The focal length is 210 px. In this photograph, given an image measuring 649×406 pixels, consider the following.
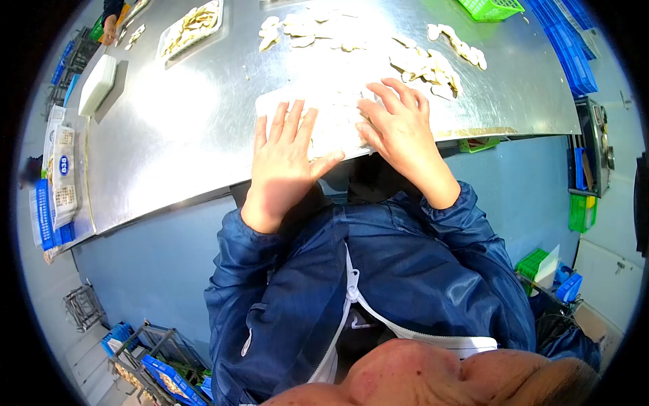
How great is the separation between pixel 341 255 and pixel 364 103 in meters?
0.220

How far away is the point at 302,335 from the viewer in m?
0.124

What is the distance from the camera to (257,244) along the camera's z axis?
26.7 centimetres

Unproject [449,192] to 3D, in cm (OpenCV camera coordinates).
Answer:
(16.2, -1.6, 26.5)

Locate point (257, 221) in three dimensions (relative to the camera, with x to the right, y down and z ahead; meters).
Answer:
(-0.107, 0.024, 0.267)

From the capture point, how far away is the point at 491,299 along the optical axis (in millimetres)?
144

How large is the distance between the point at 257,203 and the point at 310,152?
0.410 feet

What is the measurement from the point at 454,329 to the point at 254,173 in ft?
0.981

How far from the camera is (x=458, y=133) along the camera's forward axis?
1.100ft

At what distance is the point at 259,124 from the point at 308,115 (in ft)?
0.259

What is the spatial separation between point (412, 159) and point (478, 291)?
18.1 centimetres

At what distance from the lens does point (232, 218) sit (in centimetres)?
28.1

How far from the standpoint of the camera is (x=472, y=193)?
0.878ft

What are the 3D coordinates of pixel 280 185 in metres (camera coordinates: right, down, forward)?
(-0.073, -0.024, 0.265)

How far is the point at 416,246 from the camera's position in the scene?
0.708 feet

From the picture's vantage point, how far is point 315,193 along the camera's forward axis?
46.6 cm

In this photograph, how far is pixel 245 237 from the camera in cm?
26.2
